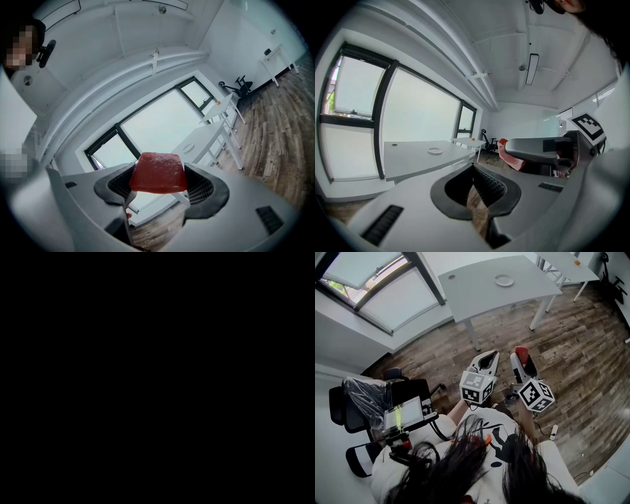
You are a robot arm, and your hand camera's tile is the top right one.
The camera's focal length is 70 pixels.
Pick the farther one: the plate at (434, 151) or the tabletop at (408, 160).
the plate

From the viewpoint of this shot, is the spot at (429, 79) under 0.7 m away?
no

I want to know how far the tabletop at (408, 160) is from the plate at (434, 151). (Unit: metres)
0.290 m

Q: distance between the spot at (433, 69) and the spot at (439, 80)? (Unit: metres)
0.272 m

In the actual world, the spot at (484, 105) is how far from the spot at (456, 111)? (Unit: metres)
1.243 m

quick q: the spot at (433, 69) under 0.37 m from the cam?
no

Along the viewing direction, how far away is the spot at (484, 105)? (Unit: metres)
2.735 m

